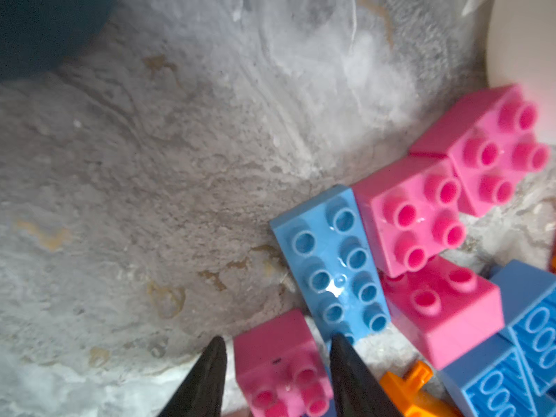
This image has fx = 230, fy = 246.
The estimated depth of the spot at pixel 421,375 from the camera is 12.5 centimeters.
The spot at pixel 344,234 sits 8.9 centimeters from the camera.
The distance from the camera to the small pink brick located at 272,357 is 8.4 centimeters.
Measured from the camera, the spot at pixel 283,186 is 8.8 centimeters away.
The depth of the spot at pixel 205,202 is 8.3 centimeters.
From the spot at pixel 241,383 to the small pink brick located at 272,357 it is 1.4 centimeters.
